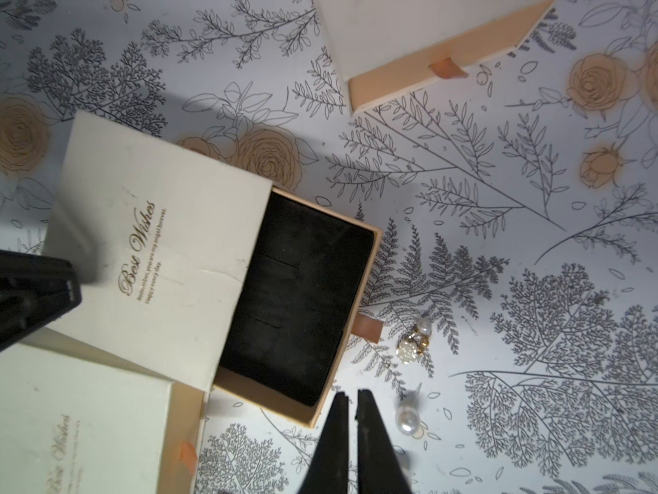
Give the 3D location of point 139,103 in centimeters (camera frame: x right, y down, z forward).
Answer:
(-10.5, -7.4, 16.4)

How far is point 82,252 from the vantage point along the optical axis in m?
0.132

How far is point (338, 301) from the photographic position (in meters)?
0.133

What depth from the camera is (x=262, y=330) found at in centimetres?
14.0

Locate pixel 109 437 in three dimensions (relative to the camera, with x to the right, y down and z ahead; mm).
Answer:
(-100, 81, 134)

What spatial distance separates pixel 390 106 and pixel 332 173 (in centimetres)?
4.5

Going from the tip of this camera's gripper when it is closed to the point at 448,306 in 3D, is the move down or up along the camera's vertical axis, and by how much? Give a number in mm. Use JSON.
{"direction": "up", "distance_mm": 22}

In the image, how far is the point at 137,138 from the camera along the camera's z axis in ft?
0.414

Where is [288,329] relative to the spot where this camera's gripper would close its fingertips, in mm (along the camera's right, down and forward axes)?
(-27, -14, 44)

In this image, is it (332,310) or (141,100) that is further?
(141,100)

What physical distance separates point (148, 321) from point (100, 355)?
0.029 meters

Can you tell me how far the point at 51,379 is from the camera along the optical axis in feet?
0.447

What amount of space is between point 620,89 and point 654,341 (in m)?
0.122

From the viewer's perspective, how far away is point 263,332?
140mm

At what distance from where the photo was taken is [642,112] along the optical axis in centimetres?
12.7

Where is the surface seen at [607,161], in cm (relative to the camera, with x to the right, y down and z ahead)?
(14.2, -4.1, 13.1)

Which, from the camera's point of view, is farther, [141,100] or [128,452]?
[141,100]

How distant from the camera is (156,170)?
126mm

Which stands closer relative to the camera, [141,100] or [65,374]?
[65,374]

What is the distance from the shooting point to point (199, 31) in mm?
157

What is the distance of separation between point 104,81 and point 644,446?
34.8 centimetres

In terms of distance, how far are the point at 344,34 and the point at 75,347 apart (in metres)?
0.174

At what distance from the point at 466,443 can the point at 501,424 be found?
0.070 ft

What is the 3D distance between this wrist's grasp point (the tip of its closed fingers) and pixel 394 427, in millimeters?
77

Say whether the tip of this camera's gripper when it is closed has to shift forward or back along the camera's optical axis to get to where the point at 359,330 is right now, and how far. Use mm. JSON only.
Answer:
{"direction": "forward", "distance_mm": 33}
